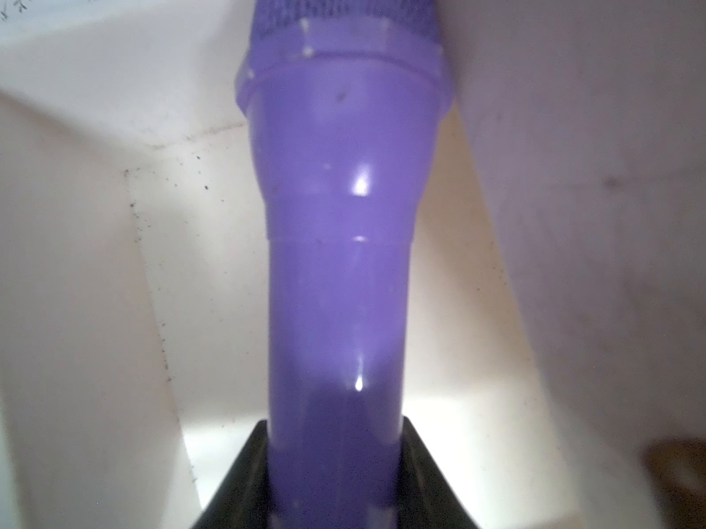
Q: Compute the depth of the spot at pixel 99,106 in camera coordinates.
(A) 5.9 cm (B) 8.7 cm (C) 2.8 cm (D) 4.1 cm
A: (B) 8.7 cm
Q: The spot at pixel 108,494 — depth?
(A) 4.0 cm (B) 8.0 cm (C) 16.1 cm (D) 2.0 cm
A: (B) 8.0 cm
Q: Looking at this photo, what's the depth of the spot at pixel 178,225?
(A) 8.3 cm (B) 19.4 cm (C) 12.7 cm (D) 29.6 cm
A: (C) 12.7 cm
Q: Estimate the camera's range to the spot at pixel 194,26.
(A) 5.2 cm (B) 7.4 cm
A: (B) 7.4 cm
Q: What's the camera's distance to the spot at pixel 120,102?
(A) 8.8 cm (B) 15.7 cm (C) 5.0 cm
A: (A) 8.8 cm
